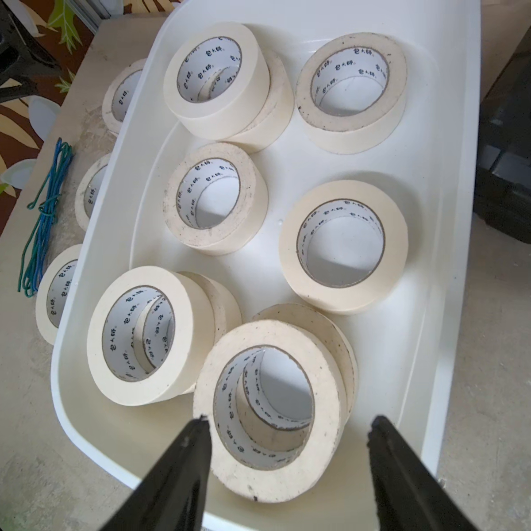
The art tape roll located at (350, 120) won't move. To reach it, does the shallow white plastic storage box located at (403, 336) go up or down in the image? Up
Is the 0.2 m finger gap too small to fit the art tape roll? No
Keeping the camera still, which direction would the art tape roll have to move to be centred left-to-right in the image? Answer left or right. Left
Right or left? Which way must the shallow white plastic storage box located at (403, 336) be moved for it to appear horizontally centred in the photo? Left
